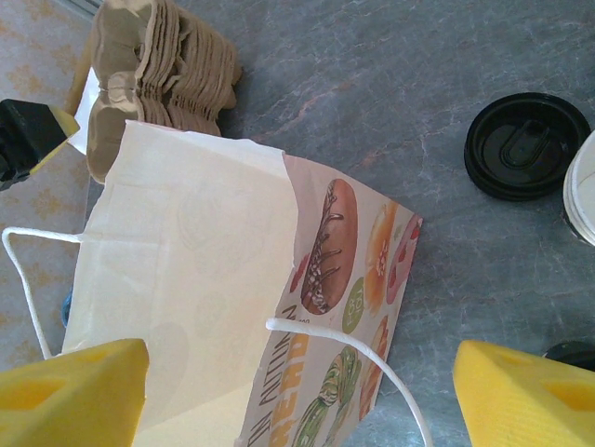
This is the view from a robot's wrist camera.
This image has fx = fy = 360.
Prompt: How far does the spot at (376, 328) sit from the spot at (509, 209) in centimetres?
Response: 17.2 centimetres

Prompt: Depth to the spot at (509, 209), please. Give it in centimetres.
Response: 34.1 centimetres

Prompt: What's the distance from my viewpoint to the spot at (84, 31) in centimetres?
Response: 72.6 centimetres

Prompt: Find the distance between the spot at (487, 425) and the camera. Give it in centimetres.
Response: 7.9 centimetres

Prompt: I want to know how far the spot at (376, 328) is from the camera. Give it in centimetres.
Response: 30.6 centimetres

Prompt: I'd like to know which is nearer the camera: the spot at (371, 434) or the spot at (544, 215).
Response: The spot at (544, 215)

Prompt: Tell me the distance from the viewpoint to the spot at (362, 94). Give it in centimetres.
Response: 42.5 centimetres

